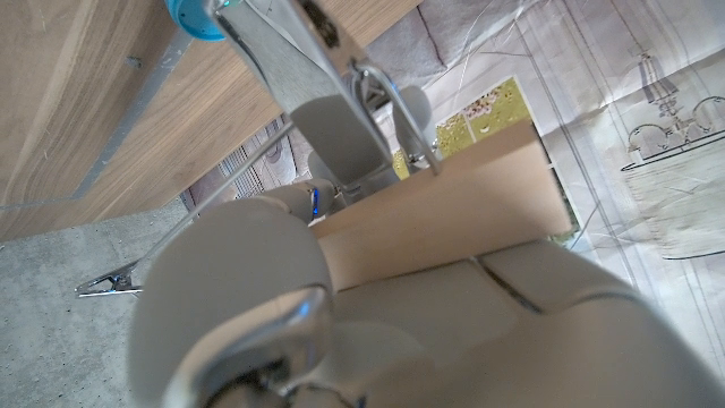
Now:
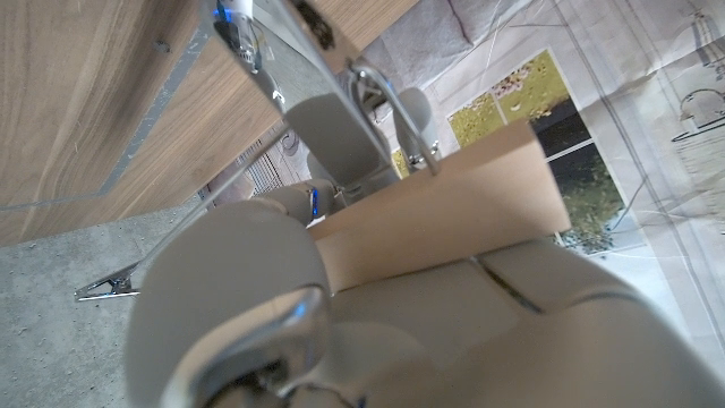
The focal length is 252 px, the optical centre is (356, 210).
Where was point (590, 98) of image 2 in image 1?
[551, 125]
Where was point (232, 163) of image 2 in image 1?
[215, 168]
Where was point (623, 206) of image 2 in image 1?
[579, 229]
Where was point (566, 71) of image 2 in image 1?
[530, 99]
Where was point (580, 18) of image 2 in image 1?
[543, 50]
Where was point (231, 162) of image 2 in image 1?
[213, 167]
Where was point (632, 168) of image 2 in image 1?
[587, 193]
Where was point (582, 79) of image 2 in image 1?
[544, 108]
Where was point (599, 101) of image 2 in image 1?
[559, 129]
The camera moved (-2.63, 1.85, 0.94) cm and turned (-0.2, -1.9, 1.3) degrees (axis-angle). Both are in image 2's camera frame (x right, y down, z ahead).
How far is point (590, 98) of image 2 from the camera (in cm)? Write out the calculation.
Same point in image 1: (551, 125)
Lens distortion: small, but non-square pixels can throw off triangulation
Estimated depth ≈ 31.6 cm
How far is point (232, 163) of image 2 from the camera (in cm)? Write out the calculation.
Same point in image 1: (215, 168)
Lens distortion: small
Without the rotation = (215, 168) rotated by (0.2, 1.9, -1.3) degrees = (225, 171)
Parallax in y = 171 - 163 = 8 px, too small to triangulate
Estimated depth ≈ 70.1 cm
